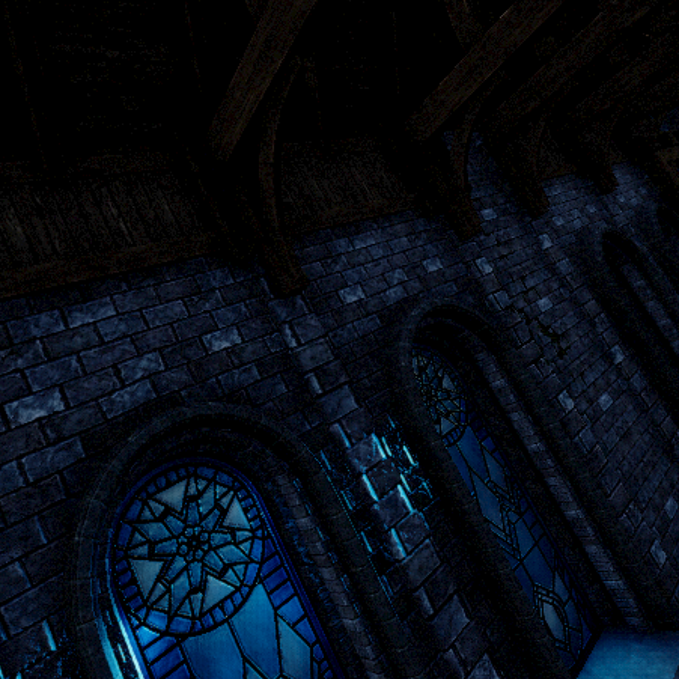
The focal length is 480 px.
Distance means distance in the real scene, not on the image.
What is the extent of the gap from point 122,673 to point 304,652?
1.52m

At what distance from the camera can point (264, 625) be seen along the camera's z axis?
3.78 meters

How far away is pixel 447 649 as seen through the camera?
13.3ft

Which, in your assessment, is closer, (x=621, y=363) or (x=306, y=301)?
(x=306, y=301)

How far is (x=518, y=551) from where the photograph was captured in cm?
549

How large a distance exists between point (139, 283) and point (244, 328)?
3.09ft

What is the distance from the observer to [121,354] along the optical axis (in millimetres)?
3474

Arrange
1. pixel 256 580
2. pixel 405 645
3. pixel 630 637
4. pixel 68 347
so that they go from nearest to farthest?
1. pixel 68 347
2. pixel 405 645
3. pixel 256 580
4. pixel 630 637

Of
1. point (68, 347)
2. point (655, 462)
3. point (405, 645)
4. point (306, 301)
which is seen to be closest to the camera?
point (68, 347)

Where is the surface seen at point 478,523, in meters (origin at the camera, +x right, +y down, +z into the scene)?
(1.19, 1.59, 4.45)

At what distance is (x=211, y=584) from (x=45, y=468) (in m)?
1.51

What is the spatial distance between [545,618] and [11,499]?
516 centimetres

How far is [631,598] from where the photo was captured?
5500 mm

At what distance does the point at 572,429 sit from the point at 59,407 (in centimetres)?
552

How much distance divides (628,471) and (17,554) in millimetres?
6637

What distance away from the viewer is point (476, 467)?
561cm

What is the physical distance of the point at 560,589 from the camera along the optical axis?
222 inches

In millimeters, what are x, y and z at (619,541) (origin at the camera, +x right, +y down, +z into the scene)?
(2934, 2103, 5491)

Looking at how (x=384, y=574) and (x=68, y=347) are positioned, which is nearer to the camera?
(x=68, y=347)

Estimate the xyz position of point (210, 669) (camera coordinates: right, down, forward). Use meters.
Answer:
(-0.92, 2.28, 3.48)

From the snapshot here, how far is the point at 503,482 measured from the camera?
5761 mm

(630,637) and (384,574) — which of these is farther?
(630,637)

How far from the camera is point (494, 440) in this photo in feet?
19.5
